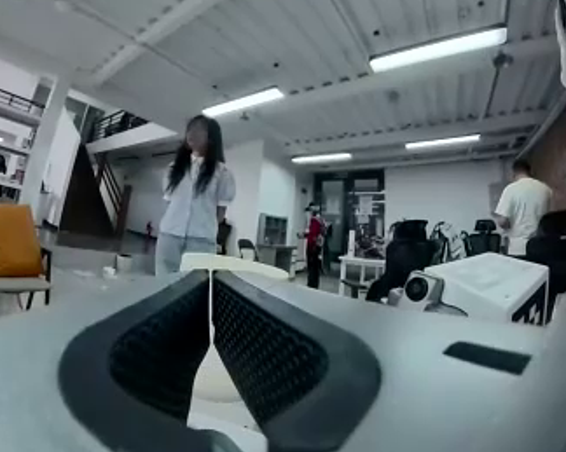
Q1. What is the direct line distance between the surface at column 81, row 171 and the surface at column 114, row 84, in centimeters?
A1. about 313.4 cm

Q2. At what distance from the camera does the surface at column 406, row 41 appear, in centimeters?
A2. about 223.9 cm

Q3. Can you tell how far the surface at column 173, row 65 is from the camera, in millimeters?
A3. about 2643 mm

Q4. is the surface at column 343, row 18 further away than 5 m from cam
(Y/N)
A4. N

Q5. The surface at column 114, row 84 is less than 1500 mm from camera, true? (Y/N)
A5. N

